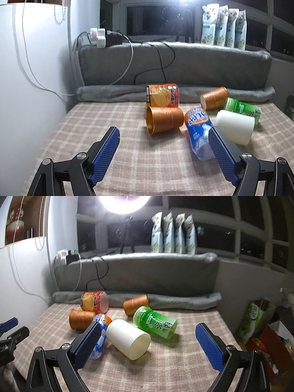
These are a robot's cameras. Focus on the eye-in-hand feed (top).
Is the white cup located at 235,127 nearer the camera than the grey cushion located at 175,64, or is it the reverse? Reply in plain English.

The closer one is the white cup.

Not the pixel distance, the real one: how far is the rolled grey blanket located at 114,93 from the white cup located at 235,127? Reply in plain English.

Approximately 15.3 inches.

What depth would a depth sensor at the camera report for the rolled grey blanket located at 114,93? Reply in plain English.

It's about 17.9 inches away.

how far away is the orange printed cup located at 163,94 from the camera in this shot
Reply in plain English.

Its depth is about 15.1 inches.

